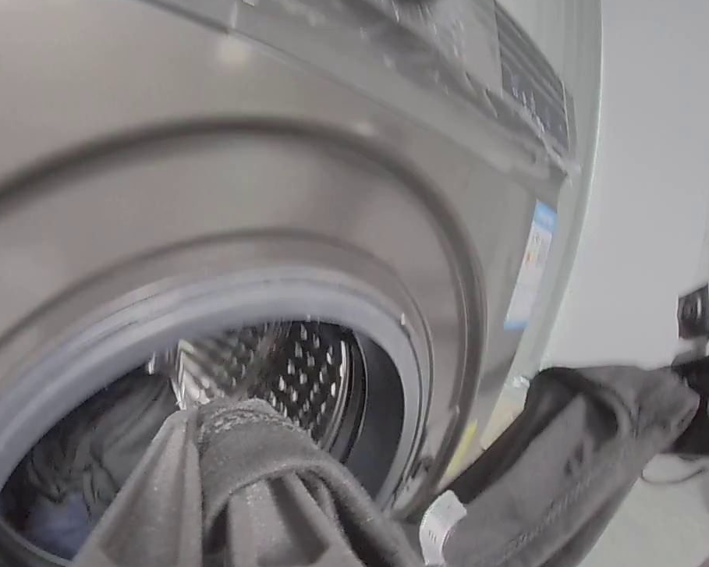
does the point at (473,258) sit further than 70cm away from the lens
nope

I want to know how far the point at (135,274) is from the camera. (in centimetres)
14.5

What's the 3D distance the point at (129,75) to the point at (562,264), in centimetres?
245.2

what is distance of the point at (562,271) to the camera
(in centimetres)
225.9

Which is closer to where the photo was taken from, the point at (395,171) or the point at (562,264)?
point at (395,171)

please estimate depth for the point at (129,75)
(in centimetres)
10.9

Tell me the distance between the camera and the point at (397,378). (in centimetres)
29.6

